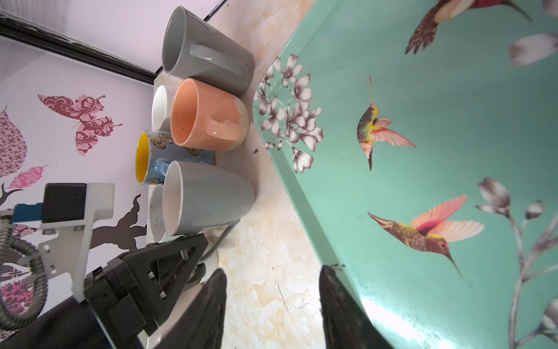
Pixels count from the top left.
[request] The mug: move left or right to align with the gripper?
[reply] right
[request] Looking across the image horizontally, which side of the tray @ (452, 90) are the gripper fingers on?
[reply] left
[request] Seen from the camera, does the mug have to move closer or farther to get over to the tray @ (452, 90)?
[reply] closer
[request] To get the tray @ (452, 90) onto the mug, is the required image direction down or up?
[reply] down
